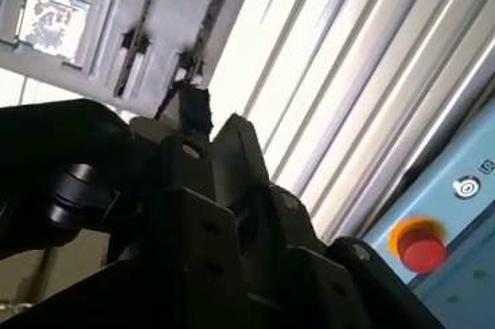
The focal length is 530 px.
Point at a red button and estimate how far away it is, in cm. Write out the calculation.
Pixel: (423, 250)
Opposite edges: (409, 231), (433, 270)
Size in the image = √((433 - 409)² + (270 - 231)²) = 46 px
Real size ≈ 3.0 cm
Distance = focal length × real size / size in the image = 530 × 3.0 / 46 = 34.6 cm
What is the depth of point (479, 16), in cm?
31.9
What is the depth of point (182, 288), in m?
0.073
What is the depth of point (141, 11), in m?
0.313
